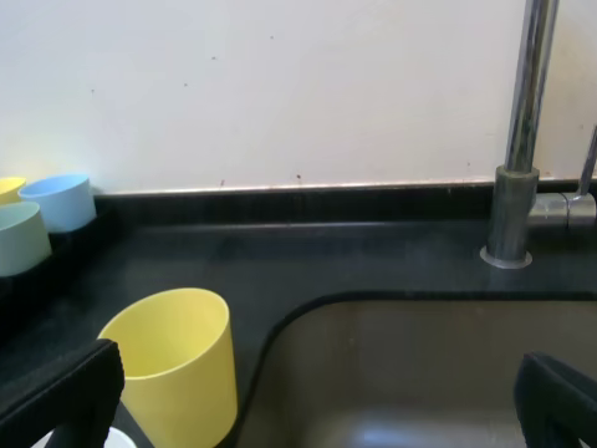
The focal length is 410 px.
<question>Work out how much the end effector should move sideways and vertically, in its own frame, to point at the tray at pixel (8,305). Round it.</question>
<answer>Left by 11in; down by 6in</answer>
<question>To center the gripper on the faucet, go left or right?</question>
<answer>Right</answer>
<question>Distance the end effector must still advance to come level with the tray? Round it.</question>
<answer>8in</answer>
